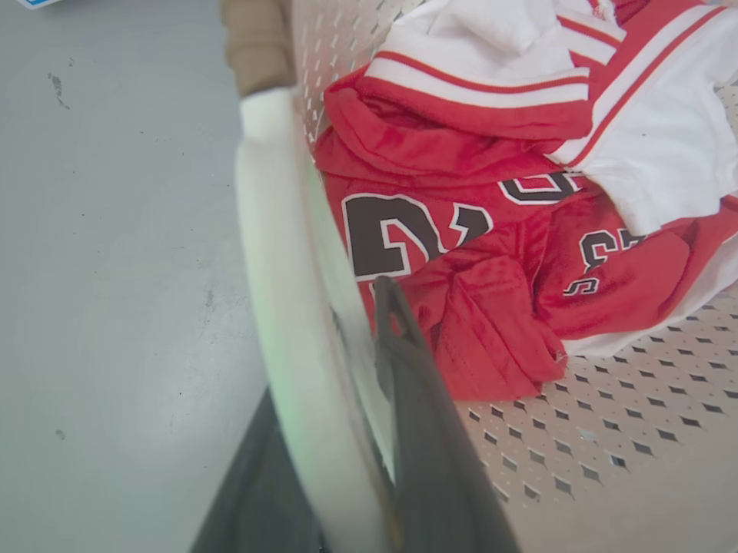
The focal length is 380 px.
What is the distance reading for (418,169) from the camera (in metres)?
0.209

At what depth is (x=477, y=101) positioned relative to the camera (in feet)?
0.659

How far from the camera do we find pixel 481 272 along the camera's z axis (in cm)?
22.3

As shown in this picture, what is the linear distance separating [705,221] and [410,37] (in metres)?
0.209

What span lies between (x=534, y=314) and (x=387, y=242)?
10.0 cm

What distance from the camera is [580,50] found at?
0.195m

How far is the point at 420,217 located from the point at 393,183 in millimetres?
26

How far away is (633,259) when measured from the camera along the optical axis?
21.7cm

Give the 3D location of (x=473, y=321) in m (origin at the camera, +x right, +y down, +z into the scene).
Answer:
(0.061, 0.026, 0.222)

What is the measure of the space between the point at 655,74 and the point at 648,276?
11.4 cm

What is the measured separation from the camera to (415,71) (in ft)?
0.655

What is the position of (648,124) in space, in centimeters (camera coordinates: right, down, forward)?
(15.9, -8.7, 20.8)

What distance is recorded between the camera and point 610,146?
20.9 cm

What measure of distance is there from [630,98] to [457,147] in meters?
0.099

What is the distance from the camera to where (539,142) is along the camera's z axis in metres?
0.206

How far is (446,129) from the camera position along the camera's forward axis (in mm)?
207

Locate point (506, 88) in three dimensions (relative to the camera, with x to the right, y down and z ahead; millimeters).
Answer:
(75, -102, 200)

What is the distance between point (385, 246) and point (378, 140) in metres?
0.060
